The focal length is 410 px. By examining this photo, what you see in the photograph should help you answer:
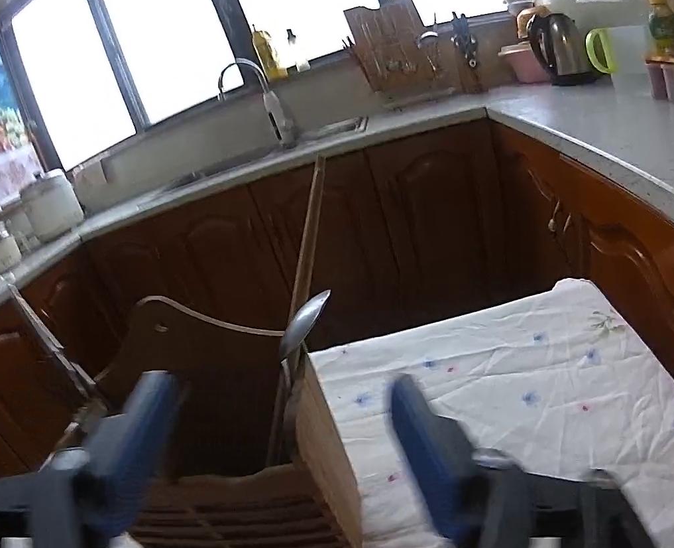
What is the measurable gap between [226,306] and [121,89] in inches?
45.50

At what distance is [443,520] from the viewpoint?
7.2 centimetres

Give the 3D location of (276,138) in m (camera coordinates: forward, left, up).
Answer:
(1.473, 0.219, 0.513)

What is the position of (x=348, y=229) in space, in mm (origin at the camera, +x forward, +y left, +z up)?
(1067, -32, 117)

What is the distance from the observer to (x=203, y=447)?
0.20 meters

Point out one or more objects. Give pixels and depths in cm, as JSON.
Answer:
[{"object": "curved wooden board", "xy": [163, 328], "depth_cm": 19.0}]

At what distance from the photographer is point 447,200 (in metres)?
1.01

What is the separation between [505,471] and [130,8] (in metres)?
2.00

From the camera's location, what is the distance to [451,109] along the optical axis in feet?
3.17

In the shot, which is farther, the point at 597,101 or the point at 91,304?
the point at 91,304

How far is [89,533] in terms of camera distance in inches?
2.08

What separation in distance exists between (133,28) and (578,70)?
1.73 m

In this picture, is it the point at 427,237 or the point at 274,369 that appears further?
the point at 427,237

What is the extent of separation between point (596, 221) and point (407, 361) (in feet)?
1.15

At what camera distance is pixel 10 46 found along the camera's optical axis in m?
1.38

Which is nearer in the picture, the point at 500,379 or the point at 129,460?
the point at 129,460

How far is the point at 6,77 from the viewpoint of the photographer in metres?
1.42

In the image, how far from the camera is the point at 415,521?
0.694 ft
